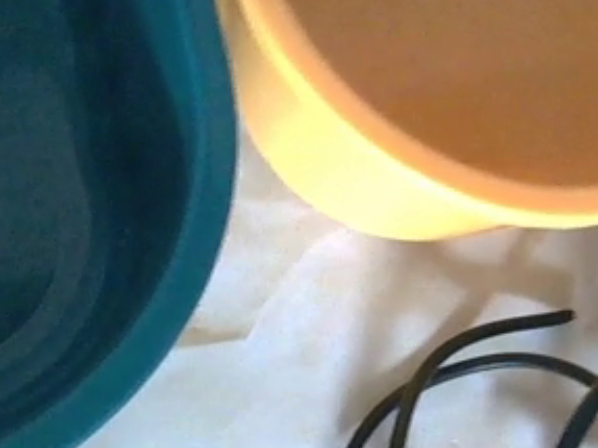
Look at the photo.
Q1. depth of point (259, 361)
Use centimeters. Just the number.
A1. 16.9

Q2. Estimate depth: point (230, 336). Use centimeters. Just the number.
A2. 16.9

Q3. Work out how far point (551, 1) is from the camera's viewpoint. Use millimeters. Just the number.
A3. 204

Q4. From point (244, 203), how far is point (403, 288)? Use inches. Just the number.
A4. 1.5

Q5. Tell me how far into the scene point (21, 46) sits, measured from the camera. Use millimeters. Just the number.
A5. 169

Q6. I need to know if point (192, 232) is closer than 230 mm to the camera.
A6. Yes

